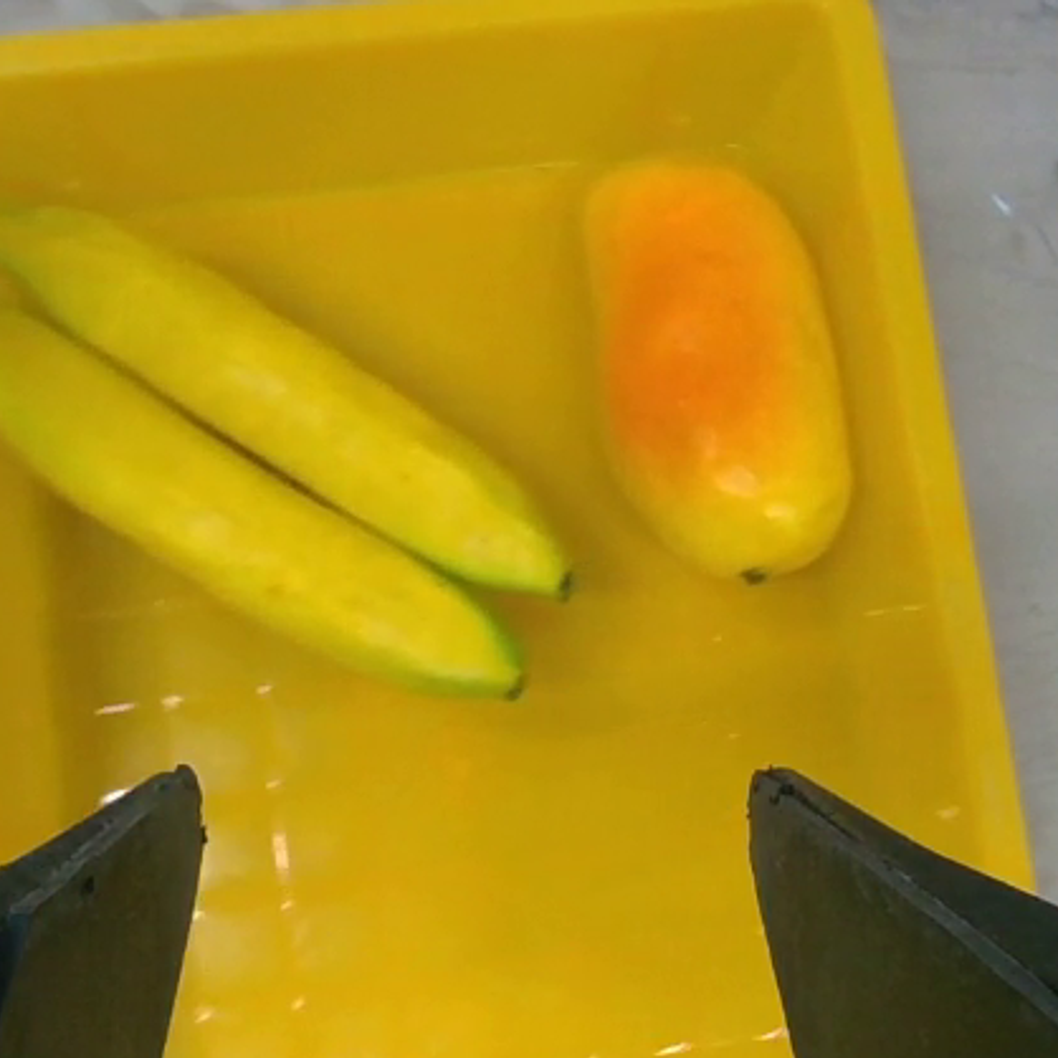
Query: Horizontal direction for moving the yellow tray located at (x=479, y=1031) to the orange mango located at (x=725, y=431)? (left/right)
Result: right
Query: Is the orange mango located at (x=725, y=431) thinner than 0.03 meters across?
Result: Nope
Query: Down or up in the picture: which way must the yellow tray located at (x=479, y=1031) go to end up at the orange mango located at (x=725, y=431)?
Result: up
